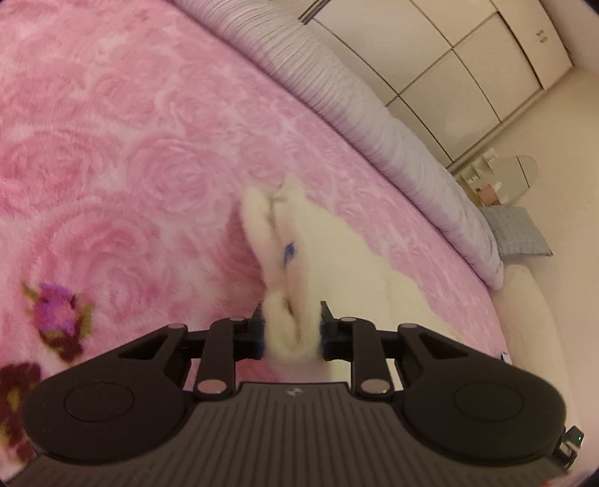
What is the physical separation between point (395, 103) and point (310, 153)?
1770 millimetres

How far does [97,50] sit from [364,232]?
0.530 metres

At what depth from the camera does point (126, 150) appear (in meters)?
0.216

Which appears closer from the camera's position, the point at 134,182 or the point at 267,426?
the point at 267,426

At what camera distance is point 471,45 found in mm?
1421

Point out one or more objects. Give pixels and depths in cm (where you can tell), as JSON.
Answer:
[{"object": "grey cushion", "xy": [517, 232], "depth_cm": 111.9}, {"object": "pink rose-patterned blanket", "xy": [112, 150], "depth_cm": 20.3}, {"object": "mirror", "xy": [502, 180]}, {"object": "white fluffy garment", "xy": [285, 262]}]

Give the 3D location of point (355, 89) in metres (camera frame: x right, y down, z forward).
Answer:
(0.189, -0.468, 0.761)

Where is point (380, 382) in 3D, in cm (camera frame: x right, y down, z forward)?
(2.2, 3.6, 6.2)

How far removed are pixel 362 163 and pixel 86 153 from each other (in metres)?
0.666

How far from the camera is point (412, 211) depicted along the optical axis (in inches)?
32.55

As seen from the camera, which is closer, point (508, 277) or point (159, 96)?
point (159, 96)

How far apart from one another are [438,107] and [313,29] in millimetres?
1136

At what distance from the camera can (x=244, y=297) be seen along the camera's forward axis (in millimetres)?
221

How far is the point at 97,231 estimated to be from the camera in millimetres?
157

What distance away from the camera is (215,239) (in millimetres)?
237

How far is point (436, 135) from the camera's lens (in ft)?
6.501

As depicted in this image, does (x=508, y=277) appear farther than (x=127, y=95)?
Yes

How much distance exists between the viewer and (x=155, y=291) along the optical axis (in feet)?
0.552
